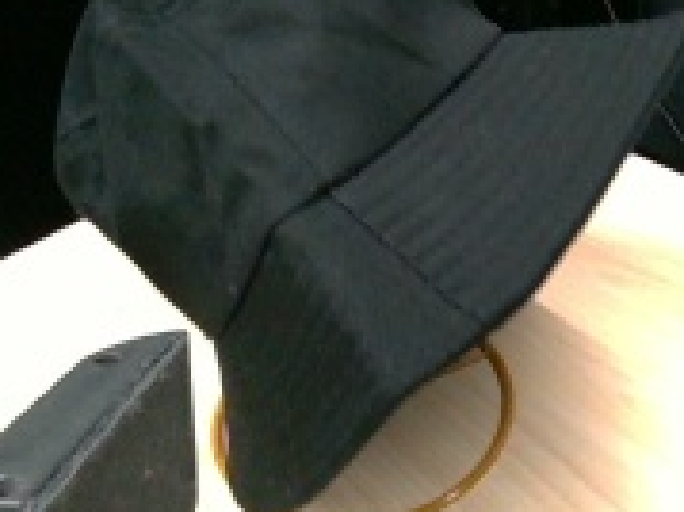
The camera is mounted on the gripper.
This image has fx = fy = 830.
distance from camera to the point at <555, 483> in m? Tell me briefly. I'd estimate 0.371 m.
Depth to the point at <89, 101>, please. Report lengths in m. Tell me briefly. It's 0.293 m away.
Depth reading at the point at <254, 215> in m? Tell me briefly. Somewhere near 0.249 m.
